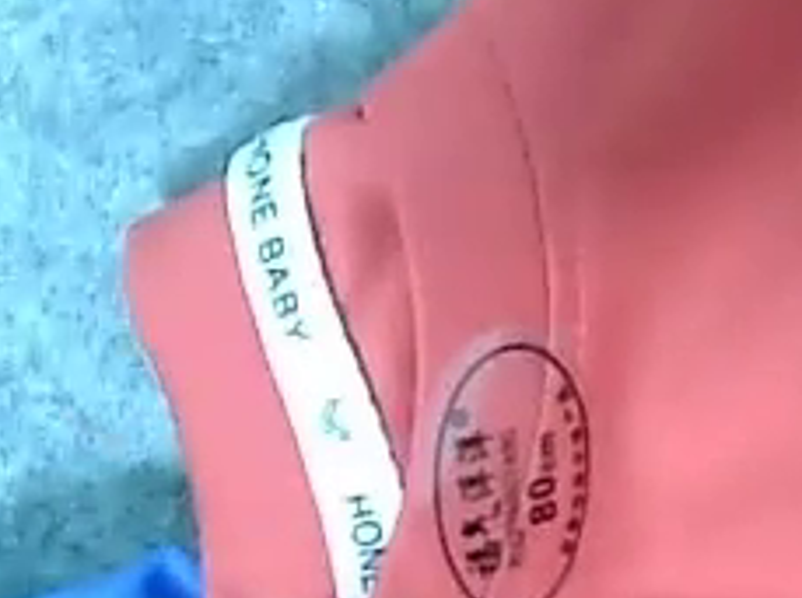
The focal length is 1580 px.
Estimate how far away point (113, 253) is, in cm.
20.6
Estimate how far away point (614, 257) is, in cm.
18.3
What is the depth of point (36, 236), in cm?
20.8
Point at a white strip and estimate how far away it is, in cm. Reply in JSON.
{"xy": [334, 417], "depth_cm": 17.6}
